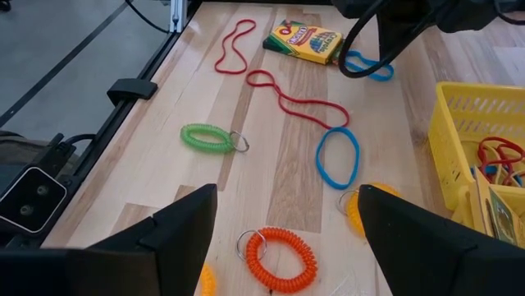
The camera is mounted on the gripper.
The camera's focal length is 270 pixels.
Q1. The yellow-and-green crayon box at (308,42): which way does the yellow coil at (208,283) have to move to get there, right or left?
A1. right

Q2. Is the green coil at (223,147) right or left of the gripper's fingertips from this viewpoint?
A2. left

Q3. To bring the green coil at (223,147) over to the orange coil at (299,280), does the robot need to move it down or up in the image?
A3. down

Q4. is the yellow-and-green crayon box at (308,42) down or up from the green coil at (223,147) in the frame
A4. up

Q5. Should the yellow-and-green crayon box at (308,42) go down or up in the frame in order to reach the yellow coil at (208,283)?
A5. down

